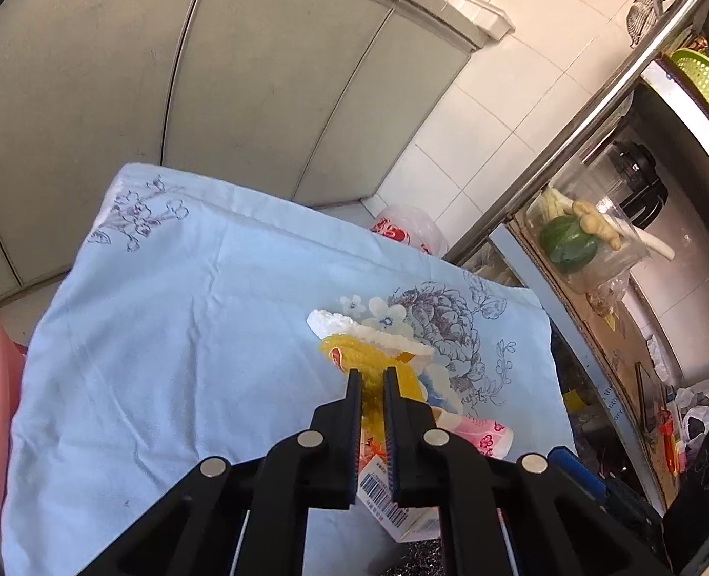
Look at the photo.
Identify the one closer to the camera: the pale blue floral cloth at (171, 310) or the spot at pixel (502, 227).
The pale blue floral cloth at (171, 310).
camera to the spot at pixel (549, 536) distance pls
About 38 mm.
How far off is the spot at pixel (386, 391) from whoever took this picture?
About 106 mm.
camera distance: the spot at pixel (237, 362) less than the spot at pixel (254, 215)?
Yep.
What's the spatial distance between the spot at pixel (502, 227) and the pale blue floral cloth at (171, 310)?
About 469 mm.
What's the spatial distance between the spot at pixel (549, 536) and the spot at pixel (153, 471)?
About 185 mm.
